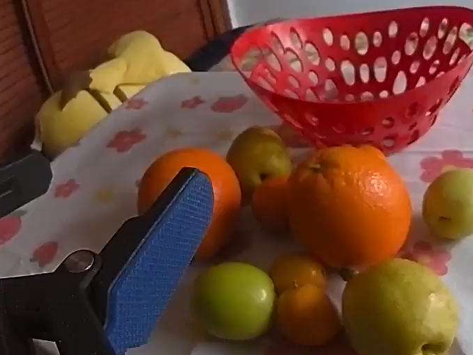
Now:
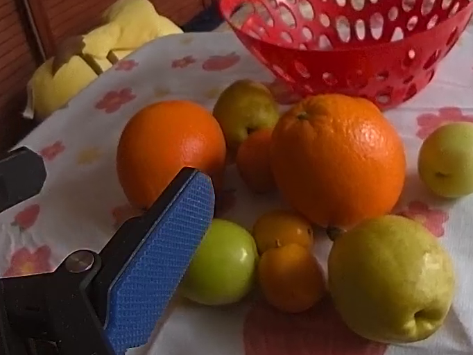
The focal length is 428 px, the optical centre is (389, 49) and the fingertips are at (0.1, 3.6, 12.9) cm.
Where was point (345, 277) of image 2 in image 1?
[358, 314]
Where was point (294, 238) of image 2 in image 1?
[309, 279]
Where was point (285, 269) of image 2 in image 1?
[302, 307]
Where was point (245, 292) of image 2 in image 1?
[265, 329]
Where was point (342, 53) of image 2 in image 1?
[349, 104]
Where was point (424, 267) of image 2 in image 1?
[430, 305]
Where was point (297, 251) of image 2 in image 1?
[313, 291]
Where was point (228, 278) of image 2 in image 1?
[249, 316]
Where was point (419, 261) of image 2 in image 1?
[425, 301]
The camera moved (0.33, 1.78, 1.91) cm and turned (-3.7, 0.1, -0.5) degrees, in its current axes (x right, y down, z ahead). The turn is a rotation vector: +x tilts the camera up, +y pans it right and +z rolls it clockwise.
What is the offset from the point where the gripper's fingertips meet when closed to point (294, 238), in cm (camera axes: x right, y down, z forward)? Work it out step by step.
Same point in image 1: (309, 279)
Lens distortion: too large to triangulate
Estimated depth ≈ 22.0 cm
Right of the camera ≈ -5.4 cm
Down from the camera ≈ 10.7 cm
Offset = (right, down, depth) - fingertips = (-5.4, 10.7, 22.0) - (0.1, 3.6, 12.9) = (-5.5, 7.1, 9.1) cm
Between the fingers? no
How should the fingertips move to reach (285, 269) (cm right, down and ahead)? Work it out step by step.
Same point in image 1: (302, 307)
Lens distortion: too large to triangulate
Estimated depth ≈ 18.8 cm
Right of the camera ≈ -5.2 cm
Down from the camera ≈ 10.9 cm
Offset = (right, down, depth) - fingertips = (-5.2, 10.9, 18.8) - (0.1, 3.6, 12.9) = (-5.3, 7.3, 5.9) cm
Between the fingers? no
